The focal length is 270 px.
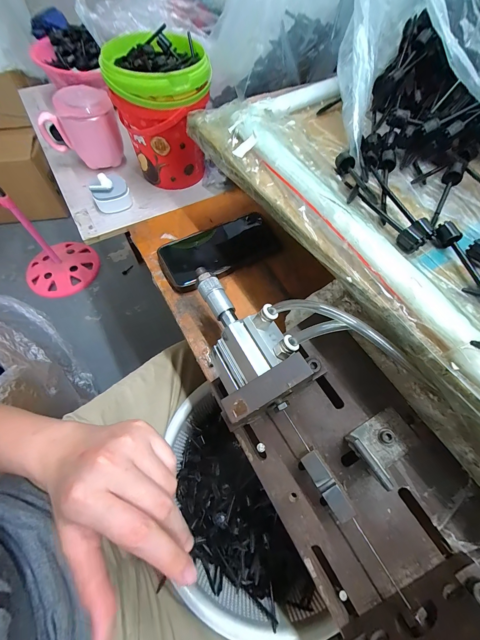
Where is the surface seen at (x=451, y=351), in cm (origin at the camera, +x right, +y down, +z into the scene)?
(13.0, 2.0, 16.6)

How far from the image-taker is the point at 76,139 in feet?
1.376

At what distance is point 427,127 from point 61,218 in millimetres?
1618

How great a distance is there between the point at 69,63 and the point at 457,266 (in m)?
0.692

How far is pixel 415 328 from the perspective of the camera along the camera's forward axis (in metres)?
0.178

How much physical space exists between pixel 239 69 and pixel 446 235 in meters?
0.427

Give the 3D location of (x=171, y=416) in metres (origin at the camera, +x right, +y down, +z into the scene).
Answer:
(-0.114, 0.159, 0.447)

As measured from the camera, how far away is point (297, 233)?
23.1 cm

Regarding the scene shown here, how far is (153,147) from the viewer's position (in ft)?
1.256

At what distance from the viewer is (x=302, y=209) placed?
22.8cm

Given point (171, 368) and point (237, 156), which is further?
point (171, 368)

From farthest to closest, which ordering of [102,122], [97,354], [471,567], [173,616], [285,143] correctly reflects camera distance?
[97,354] > [102,122] > [173,616] > [285,143] > [471,567]

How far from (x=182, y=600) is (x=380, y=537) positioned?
29.0 cm

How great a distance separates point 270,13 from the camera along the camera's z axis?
15.26 inches

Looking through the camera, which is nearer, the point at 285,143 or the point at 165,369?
the point at 285,143

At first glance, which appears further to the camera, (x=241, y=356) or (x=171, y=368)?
(x=171, y=368)

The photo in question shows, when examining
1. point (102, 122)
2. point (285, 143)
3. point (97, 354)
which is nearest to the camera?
point (285, 143)

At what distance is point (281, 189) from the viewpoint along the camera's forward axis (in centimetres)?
24.3

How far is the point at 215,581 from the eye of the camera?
0.380m

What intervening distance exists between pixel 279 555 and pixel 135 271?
116.0 cm

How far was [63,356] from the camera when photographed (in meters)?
0.802

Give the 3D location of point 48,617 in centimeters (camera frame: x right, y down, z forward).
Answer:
(-16.8, 26.1, 23.6)

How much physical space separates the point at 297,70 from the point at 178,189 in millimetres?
230
